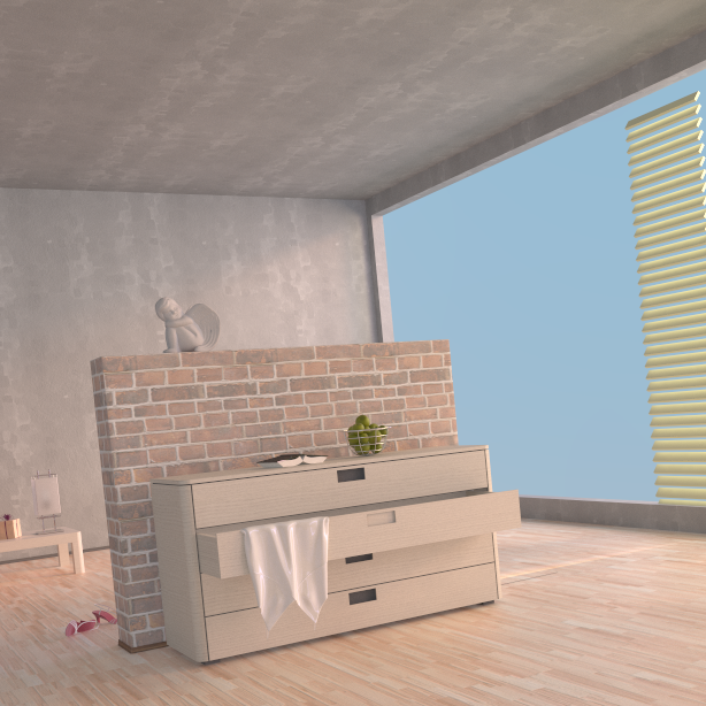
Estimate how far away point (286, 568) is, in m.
3.213
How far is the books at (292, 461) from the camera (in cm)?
366.2
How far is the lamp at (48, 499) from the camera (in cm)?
602.5
